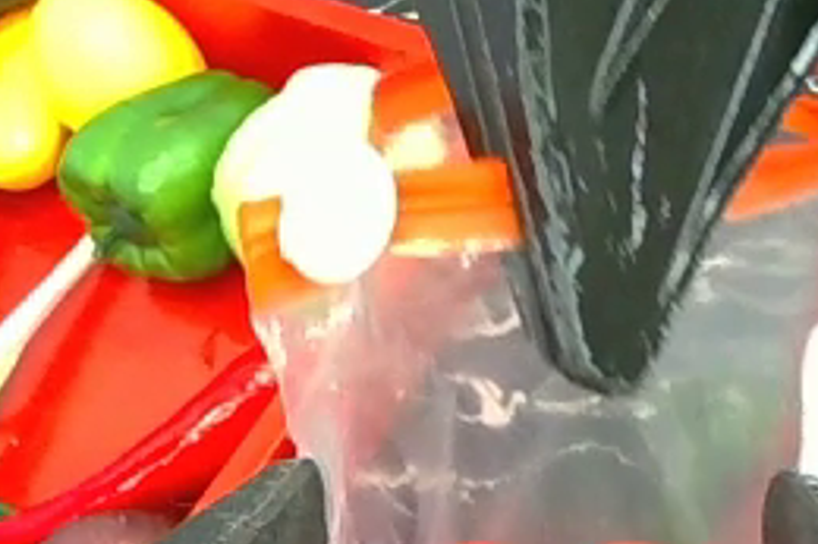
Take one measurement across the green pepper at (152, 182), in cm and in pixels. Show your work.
Physical size ≈ 8.2 cm
Endpoints: (131, 273), (175, 83)
Apparent size = √((175 - 131)² + (273 - 83)²) = 195 px
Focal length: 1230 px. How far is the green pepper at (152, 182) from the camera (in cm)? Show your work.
Distance = focal length · physical size / apparent size = 1230 · 8.2 / 195 = 51.7 cm
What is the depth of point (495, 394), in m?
0.17
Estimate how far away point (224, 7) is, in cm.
52.5
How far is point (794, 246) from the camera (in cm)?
18.9
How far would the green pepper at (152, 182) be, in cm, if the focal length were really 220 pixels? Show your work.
Distance = focal length · physical size / apparent size = 220 · 8.2 / 195 = 9.3 cm
